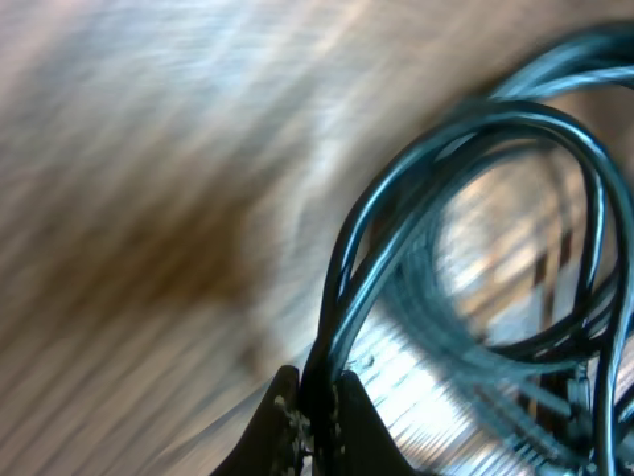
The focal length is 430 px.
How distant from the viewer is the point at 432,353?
0.134m

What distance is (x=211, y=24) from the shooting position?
0.106 m

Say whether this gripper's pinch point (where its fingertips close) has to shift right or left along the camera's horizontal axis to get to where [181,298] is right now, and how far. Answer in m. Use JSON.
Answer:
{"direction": "left", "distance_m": 0.038}

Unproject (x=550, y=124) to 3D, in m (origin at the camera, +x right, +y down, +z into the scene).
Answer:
(0.064, -0.031, 0.116)

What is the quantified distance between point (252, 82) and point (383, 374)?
0.094 metres

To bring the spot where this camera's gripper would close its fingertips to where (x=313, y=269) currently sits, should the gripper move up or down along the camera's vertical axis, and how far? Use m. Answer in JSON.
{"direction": "up", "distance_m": 0.025}

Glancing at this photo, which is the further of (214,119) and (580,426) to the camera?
(580,426)

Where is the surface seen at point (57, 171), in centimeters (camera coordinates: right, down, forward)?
(-6.3, -1.6, 10.4)

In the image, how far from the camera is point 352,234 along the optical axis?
110mm

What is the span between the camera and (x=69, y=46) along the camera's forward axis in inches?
3.95

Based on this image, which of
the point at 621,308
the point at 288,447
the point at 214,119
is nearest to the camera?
the point at 288,447

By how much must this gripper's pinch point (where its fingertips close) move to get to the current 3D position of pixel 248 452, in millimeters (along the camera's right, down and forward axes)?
(-11, -4, -36)

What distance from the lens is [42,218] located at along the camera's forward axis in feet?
0.346

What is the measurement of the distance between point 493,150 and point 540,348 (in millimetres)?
67

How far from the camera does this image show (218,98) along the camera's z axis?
110 mm

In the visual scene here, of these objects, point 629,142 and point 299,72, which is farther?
point 629,142

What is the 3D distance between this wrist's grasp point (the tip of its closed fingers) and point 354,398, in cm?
2.0

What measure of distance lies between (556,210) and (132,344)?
0.134 metres

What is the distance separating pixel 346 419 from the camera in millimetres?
70

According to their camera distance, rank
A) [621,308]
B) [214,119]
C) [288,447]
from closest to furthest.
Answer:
[288,447]
[214,119]
[621,308]

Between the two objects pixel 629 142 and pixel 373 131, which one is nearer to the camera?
pixel 373 131

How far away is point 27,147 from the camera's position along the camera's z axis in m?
0.102

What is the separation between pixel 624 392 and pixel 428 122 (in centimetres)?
12.5

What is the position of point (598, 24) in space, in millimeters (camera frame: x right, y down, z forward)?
(88, -66, 130)

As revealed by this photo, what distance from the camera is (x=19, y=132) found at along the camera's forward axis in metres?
0.101

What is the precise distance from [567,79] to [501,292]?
0.067 meters
